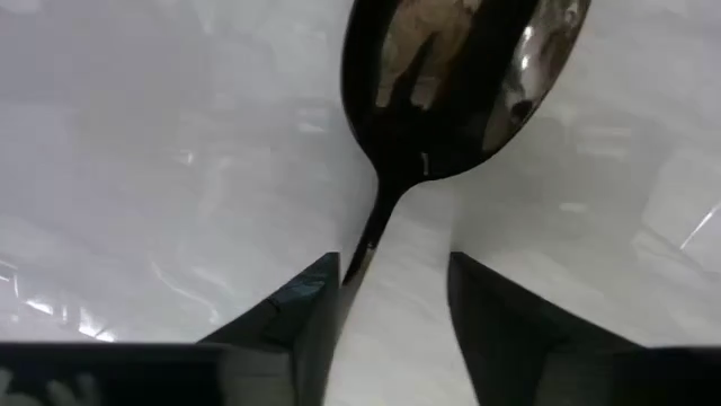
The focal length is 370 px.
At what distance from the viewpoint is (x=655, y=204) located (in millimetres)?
83

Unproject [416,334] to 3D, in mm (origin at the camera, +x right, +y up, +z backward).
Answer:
(16, -38, -109)

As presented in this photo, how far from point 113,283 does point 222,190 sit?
0.060 metres

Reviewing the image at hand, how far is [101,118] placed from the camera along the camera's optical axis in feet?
0.328

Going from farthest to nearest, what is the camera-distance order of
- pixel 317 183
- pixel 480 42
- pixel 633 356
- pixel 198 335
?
1. pixel 198 335
2. pixel 317 183
3. pixel 480 42
4. pixel 633 356

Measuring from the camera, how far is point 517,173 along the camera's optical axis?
8.5 cm

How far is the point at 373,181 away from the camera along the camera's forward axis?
9.2 cm

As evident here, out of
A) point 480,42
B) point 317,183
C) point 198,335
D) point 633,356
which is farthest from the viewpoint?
point 198,335

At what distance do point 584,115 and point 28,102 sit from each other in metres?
0.145

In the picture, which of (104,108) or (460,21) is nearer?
(460,21)

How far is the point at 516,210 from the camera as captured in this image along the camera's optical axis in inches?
3.50

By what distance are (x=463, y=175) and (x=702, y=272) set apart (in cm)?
6.3

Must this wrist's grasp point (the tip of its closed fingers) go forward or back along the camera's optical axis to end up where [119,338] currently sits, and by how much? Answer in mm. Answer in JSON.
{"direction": "forward", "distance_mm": 24}

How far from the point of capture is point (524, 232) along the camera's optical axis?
91 millimetres

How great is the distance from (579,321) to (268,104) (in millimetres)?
81

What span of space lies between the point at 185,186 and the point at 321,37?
0.186ft

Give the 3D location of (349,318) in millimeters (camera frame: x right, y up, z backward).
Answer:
(-4, -34, -111)

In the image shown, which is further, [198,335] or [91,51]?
[198,335]

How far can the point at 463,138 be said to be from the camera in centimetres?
8.2

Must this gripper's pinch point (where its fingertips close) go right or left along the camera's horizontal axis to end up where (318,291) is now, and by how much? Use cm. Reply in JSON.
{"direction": "left", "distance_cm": 2.0}

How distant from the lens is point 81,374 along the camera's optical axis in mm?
36

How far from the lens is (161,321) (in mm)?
126

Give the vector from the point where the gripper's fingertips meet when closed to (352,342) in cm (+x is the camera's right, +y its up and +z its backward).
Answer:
(-1.4, -2.4, -0.5)

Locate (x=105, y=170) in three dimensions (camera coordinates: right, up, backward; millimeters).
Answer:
(-76, 10, -106)

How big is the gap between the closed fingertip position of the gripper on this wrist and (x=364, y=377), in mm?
40
